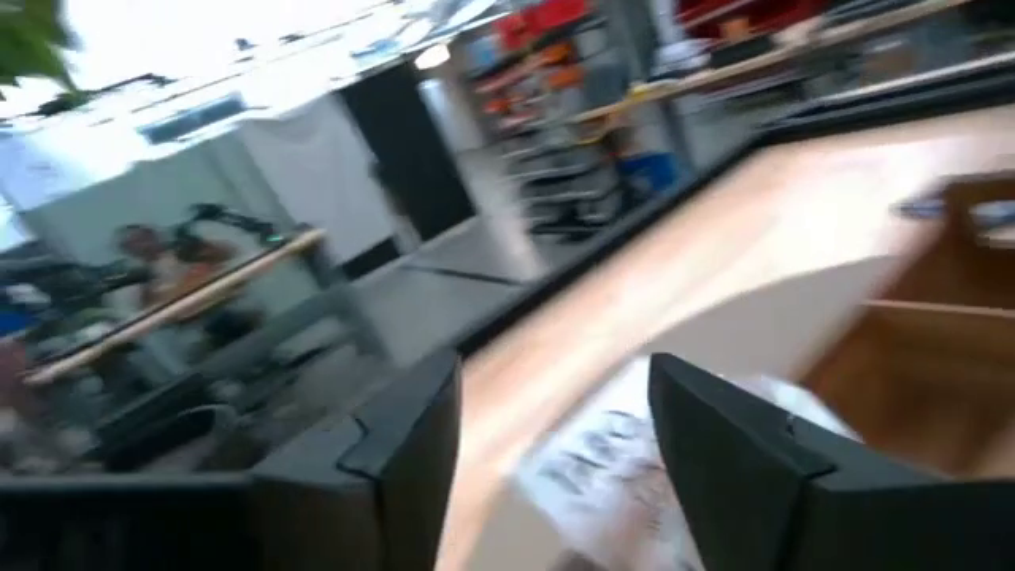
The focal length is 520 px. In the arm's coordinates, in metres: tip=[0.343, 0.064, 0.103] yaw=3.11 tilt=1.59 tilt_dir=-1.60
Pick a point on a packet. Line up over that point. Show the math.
Packet: at (611, 460)
Spot straight below the gripper: (609, 515)
Gap right in the image ~ 0.004 m
Gap up in the image ~ 0.019 m
Image right, in the arm's axes = (cos(yaw), sin(yaw)) = (cos(3.11), sin(3.11)) = (-1.000, 0.032)
Image up, in the arm's axes = (-sin(yaw), cos(yaw)) = (-0.032, -1.000)
Move = gap right * image right + gap up * image up = 0.004 * (-1.000, 0.032) + 0.019 * (-0.032, -1.000) = (-0.005, -0.019) m
Target = tip + move = (0.343, 0.064) + (-0.005, -0.019) = (0.338, 0.045) m
Length of the move = sqrt((-0.005)**2 + (-0.019)**2) = 0.01965 m
Already lined up (within 0.02 m)? 0.01965 < 0.02, so yes
